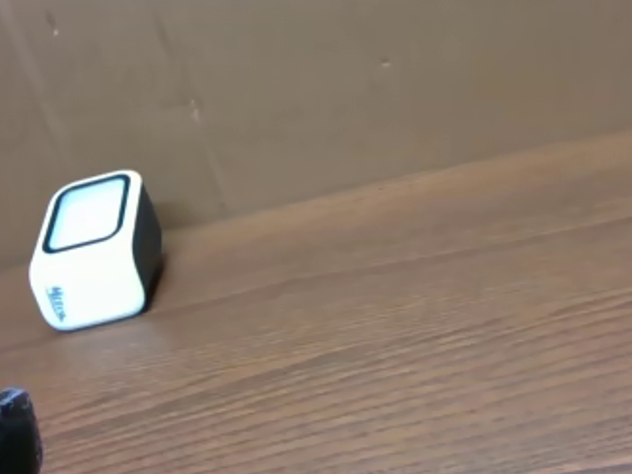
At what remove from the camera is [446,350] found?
0.389 meters

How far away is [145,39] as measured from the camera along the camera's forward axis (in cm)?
58.5

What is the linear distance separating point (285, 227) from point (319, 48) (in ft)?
0.568

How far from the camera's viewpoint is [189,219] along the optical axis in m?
0.674

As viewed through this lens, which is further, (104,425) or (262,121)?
(262,121)

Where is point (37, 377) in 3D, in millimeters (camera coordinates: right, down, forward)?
(-212, 106, 490)

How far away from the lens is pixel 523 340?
377 millimetres

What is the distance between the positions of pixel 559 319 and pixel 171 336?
0.930 feet

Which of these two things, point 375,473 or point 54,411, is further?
point 54,411

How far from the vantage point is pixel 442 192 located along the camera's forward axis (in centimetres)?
57.6

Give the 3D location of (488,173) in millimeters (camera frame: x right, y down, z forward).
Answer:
(166, -61, 586)

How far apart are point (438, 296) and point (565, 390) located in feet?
0.402

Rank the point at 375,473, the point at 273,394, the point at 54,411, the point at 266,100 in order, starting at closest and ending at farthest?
the point at 375,473, the point at 273,394, the point at 54,411, the point at 266,100

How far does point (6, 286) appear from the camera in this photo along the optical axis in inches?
25.96

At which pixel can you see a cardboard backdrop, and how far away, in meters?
(504, 10), 0.551 meters

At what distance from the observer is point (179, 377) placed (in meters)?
0.440

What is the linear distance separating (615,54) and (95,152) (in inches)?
20.53

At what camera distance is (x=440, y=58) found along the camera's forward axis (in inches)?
22.63
